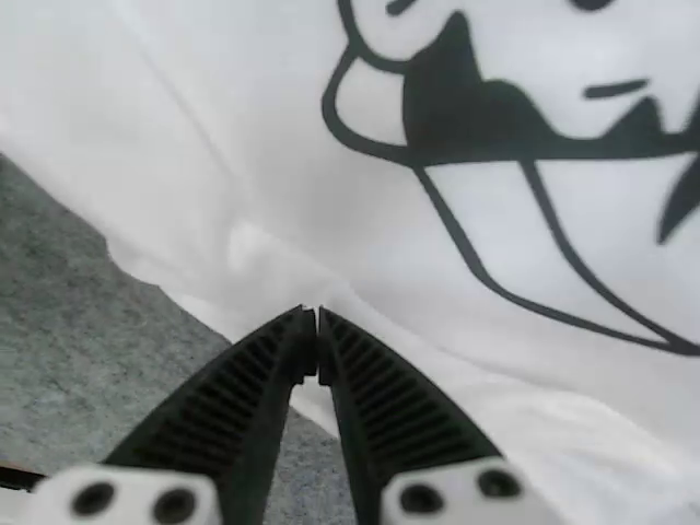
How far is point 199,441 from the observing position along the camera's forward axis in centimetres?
8.6

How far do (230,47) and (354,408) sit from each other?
79mm

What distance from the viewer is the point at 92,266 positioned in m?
0.15

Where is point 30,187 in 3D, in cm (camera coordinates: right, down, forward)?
(-8.6, -1.9, 13.6)

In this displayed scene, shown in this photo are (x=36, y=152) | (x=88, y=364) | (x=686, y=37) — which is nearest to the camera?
(x=686, y=37)

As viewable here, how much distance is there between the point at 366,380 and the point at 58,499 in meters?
0.06

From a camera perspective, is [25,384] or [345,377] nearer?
[345,377]

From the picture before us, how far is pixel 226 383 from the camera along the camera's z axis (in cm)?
10.0

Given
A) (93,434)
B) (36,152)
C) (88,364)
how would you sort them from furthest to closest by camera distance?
(93,434)
(88,364)
(36,152)

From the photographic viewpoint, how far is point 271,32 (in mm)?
104

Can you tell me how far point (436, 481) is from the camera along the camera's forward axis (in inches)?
2.98

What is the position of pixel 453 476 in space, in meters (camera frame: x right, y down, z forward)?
(0.017, 0.034, 0.077)

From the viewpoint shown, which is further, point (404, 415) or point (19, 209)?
point (19, 209)

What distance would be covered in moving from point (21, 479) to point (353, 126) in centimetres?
24.5

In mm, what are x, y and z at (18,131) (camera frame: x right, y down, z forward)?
(-80, -31, 123)

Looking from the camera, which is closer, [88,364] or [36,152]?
[36,152]

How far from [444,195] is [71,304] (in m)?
0.12

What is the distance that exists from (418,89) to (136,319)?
0.12m

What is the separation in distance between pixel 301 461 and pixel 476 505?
0.14 m

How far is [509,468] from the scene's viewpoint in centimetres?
7.8

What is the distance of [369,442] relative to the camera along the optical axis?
0.09 metres

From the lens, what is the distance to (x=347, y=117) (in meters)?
0.11

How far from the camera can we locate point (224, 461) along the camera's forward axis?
0.08 m
